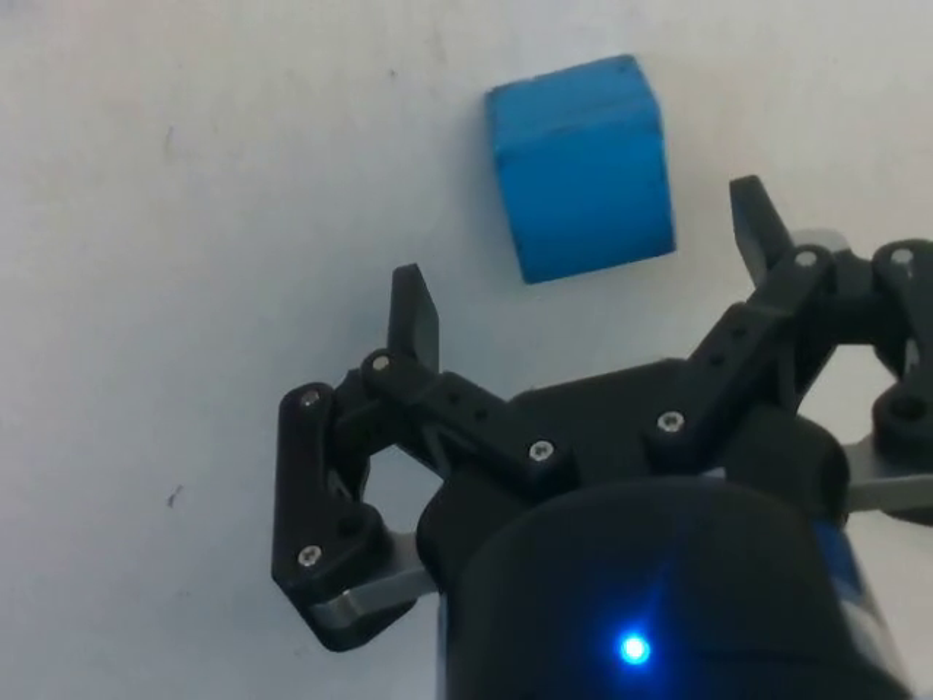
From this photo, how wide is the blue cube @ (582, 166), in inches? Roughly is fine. 2 in
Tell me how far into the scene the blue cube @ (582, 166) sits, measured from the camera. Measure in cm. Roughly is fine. 26 cm
